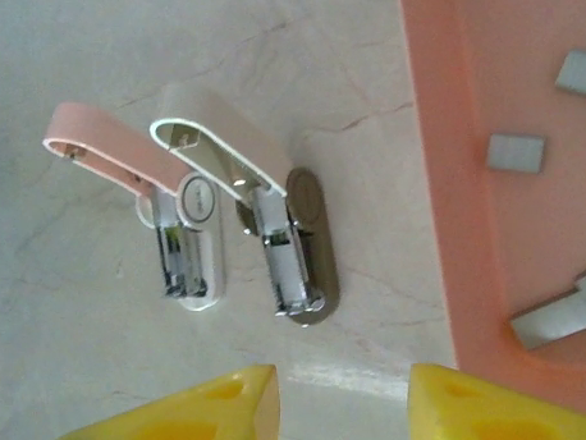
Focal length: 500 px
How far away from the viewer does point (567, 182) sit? approx. 162 mm
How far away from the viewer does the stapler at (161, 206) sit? approx. 233 mm
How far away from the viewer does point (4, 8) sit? approx. 310 mm
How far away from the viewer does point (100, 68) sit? approx. 274 mm
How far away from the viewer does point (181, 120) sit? approx. 156 mm
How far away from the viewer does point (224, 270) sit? approx. 245 mm
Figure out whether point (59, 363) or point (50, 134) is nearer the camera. point (50, 134)
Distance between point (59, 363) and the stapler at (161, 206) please approx. 155 mm
